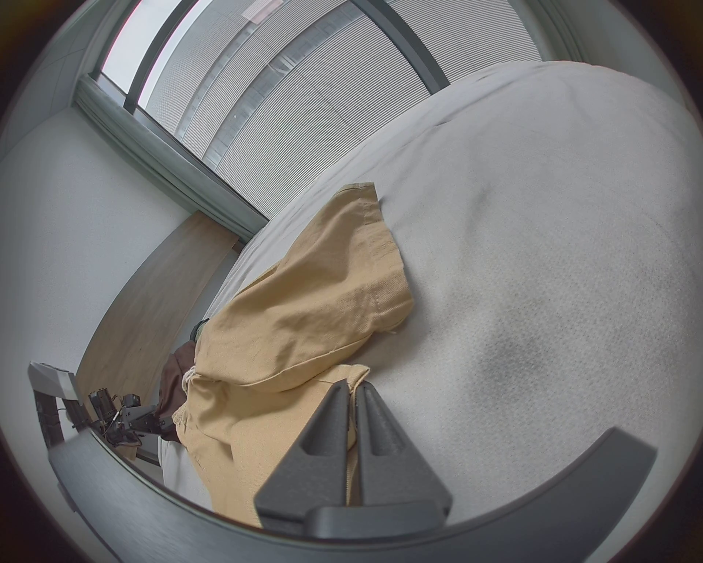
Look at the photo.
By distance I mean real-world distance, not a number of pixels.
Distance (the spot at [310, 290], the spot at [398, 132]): 55.0 cm
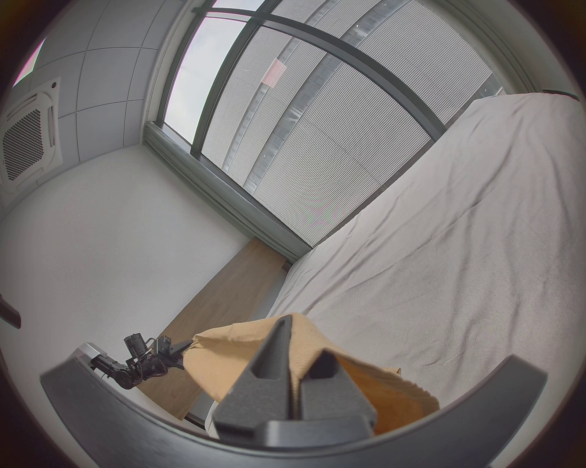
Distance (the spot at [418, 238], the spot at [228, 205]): 145.3 cm
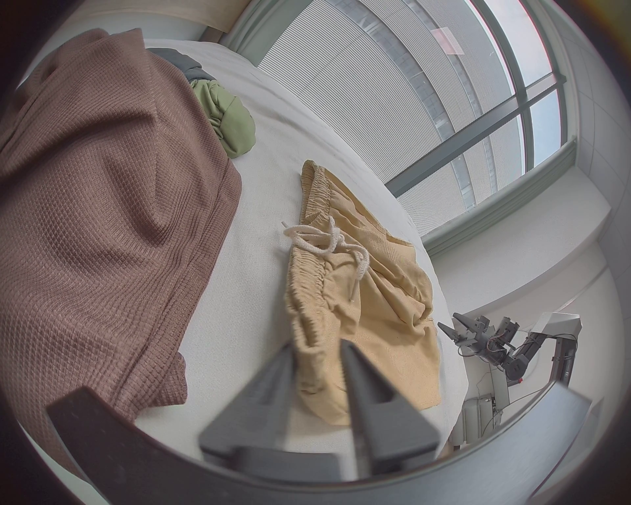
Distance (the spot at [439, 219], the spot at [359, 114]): 132.1 cm
